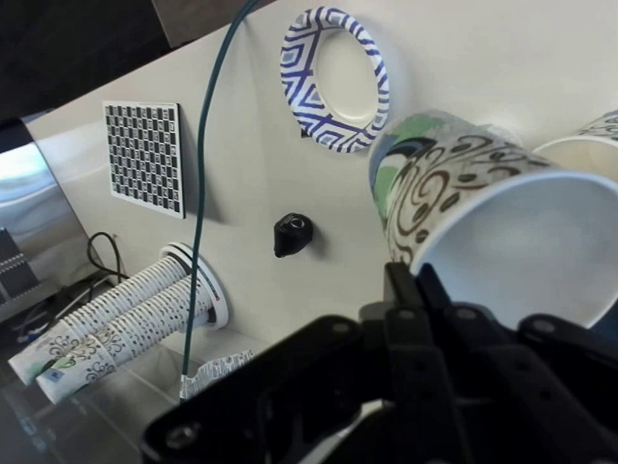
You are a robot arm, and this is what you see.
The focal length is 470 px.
Euclidean distance the coffee seen at x=440, y=186 to the spot at x=597, y=240: 6.9 cm
the spot at x=135, y=260 to the spot at x=342, y=73 dist: 113.3 cm
camera range to the coffee seen at x=440, y=186: 16.7 cm
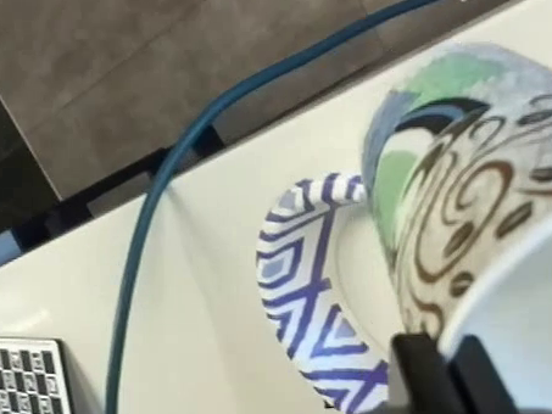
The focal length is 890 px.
Euclidean distance the spot at x=95, y=130 to the spot at x=46, y=65: 20.4 cm
the spot at x=245, y=389 to the spot at x=299, y=156 dist: 21.3 cm
camera range to the spot at x=245, y=389: 61.1 cm
